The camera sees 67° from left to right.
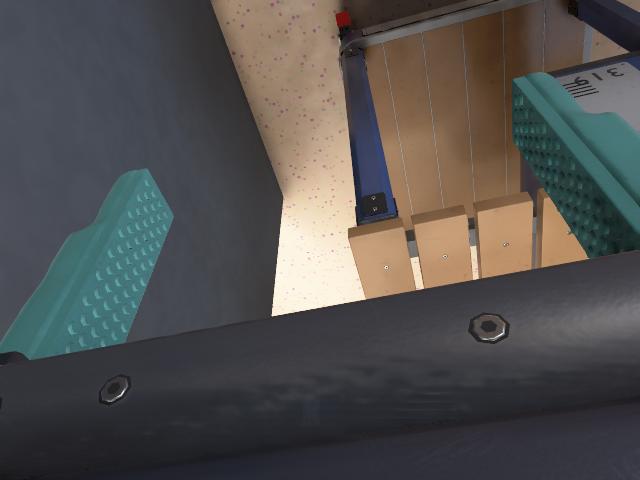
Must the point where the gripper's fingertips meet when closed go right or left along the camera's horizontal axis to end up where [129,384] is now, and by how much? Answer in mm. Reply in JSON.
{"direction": "left", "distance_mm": 28}

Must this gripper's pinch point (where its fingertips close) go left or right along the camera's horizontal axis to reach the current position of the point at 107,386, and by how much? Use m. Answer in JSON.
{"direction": "left", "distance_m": 0.031}

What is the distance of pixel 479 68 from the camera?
111.3 centimetres

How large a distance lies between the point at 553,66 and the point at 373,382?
124.8 centimetres

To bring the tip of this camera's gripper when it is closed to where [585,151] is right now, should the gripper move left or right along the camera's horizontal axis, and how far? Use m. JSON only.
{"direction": "right", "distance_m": 0.054}

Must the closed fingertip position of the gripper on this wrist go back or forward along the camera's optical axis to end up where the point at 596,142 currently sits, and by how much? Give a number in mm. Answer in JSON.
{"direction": "back", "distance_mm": 49}

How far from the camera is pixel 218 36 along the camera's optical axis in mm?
1174

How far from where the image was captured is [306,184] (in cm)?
150.1

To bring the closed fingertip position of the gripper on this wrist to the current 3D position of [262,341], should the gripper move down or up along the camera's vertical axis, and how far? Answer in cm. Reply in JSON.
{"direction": "down", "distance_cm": 4.1}

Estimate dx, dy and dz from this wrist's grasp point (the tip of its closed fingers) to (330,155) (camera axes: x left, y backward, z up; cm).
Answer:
(-2.9, -128.7, 22.3)

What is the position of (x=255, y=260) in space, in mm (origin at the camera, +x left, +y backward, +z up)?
(147, -1106, -47)

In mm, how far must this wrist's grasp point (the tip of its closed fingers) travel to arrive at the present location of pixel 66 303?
83

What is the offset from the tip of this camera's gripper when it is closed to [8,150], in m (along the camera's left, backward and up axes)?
(0.284, -0.290, 0.054)

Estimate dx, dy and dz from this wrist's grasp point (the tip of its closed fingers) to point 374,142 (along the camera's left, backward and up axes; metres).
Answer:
(-0.081, -0.588, 0.122)

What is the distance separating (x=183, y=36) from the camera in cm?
93.9

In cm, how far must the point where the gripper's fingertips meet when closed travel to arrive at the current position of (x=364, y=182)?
51.7

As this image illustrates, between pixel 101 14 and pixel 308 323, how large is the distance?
2.375 ft

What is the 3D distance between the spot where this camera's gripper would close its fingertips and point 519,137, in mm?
56

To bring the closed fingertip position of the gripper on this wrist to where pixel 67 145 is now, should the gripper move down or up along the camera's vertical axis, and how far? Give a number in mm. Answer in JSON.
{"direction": "up", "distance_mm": 75}

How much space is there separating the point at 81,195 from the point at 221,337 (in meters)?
0.53
